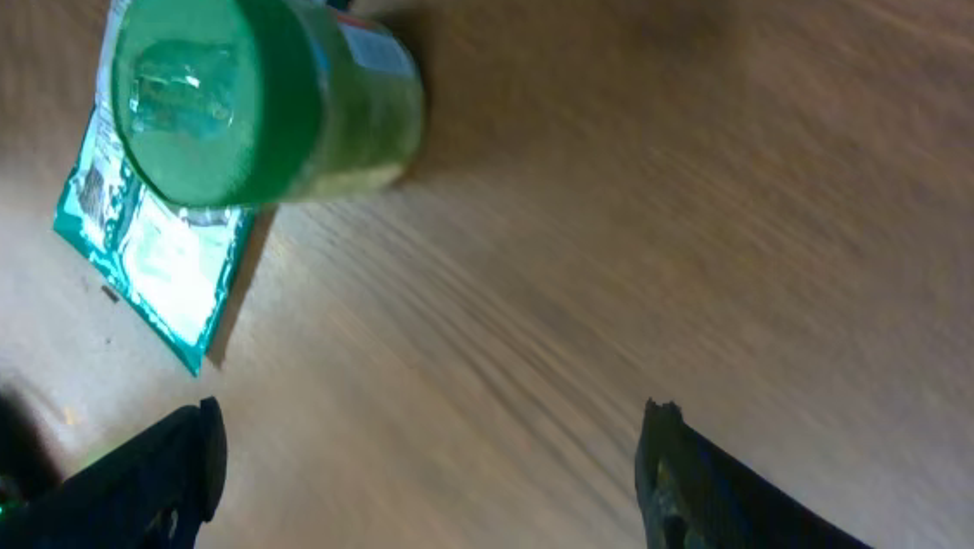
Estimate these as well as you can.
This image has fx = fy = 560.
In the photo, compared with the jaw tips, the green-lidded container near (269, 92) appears higher.
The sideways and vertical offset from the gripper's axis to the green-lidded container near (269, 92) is 0.04m left and 0.05m up.
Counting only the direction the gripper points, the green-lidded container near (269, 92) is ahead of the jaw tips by 0.07m.
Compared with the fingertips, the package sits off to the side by 0.13m left.
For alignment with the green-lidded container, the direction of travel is left.
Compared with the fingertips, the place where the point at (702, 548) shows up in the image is lower.
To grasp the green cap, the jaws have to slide left.
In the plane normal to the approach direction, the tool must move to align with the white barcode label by 0.01m left and 0.05m up.
